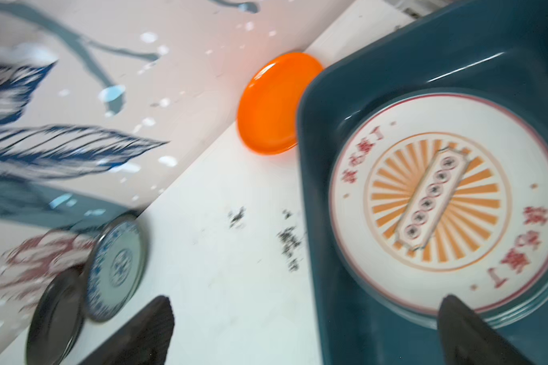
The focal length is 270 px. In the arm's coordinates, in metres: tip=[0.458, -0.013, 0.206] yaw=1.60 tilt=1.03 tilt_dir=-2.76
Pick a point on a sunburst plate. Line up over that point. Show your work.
Sunburst plate: pixel (447, 205)
Going straight down, the gripper lands at: (400, 302)
Error right in the image ~ 0.048 m
Error up in the image ~ 0.068 m
Image right, in the arm's axes = (cos(yaw), sin(yaw)) = (cos(1.60), sin(1.60)) = (-0.029, 1.000)
Image up, in the arm's axes = (-sin(yaw), cos(yaw)) = (-1.000, -0.029)
Move = error right * image right + error up * image up = 0.048 * (-0.029, 1.000) + 0.068 * (-1.000, -0.029) = (-0.069, 0.046) m
Target = tip + move = (0.458, -0.013) + (-0.069, 0.046) = (0.389, 0.033) m
Length of the move = sqrt((-0.069)**2 + 0.046**2) = 0.083 m
Lined up before the move (within 0.02 m)? 0.083 >= 0.02, so no
